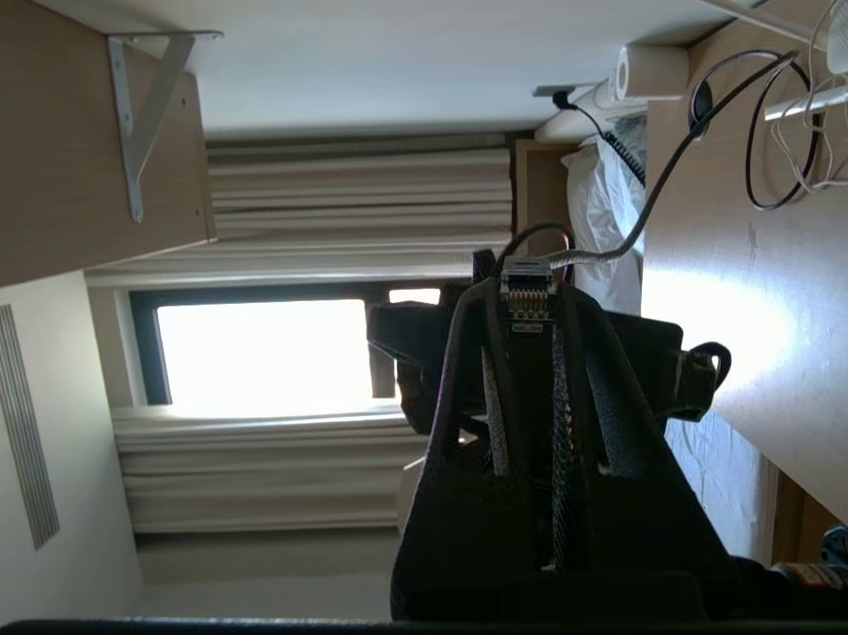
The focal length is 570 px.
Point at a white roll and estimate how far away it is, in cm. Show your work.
Position in the image: (652, 71)
Endpoints: (651, 46), (651, 99)
Span in pixels = 99 - 46 = 53 px
Real span ≈ 7.9 cm
Distance = focal length * real span / span in pixels = 570 * 7.9 / 53 = 85.0 cm
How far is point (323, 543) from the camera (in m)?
2.96
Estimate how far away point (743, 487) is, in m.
1.44
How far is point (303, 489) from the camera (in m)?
2.89
